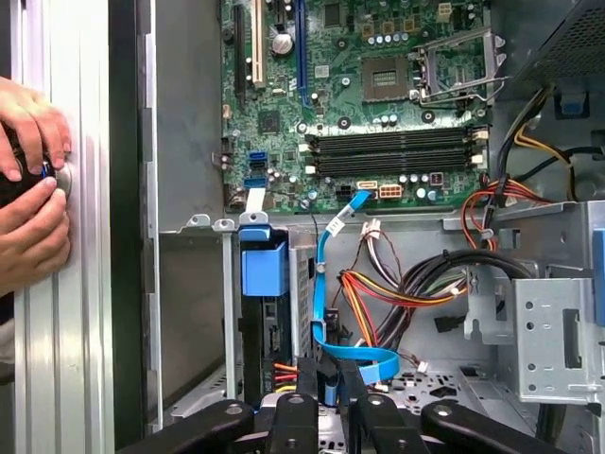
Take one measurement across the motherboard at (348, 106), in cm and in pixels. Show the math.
Physical size ~ 24.3 cm
Endpoints: (222, 106), (488, 106)
Size in the image = 488 - 222 = 266 px
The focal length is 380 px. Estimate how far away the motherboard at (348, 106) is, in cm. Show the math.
Depth = focal length * physical size / size in the image = 380 * 24.3 / 266 = 34.7 cm
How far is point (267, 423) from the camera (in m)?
0.109
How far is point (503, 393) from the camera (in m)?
0.288
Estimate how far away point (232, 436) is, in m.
0.100
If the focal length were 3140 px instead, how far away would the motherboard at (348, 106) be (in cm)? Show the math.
Depth = focal length * physical size / size in the image = 3140 * 24.3 / 266 = 286.8 cm
